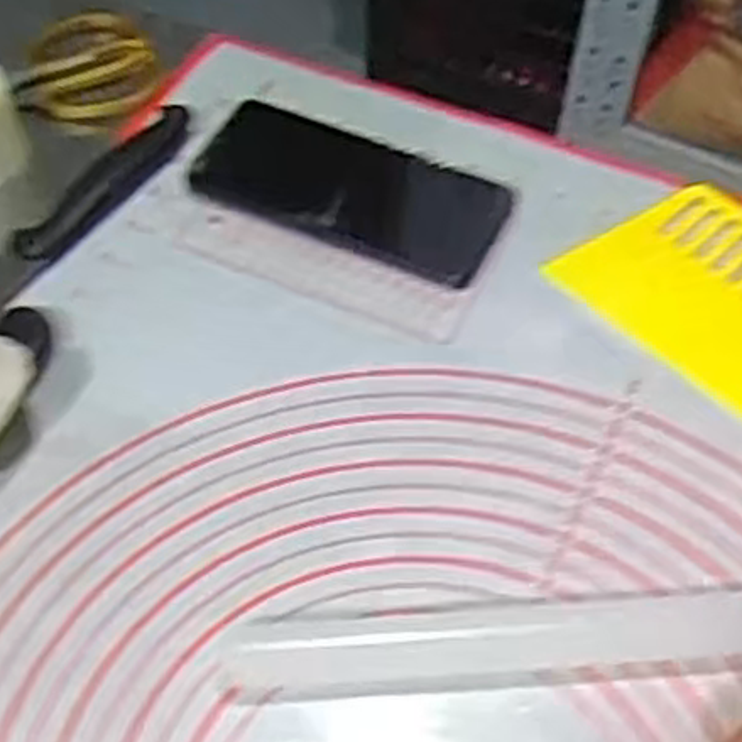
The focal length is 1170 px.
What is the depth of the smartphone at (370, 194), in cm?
60.7
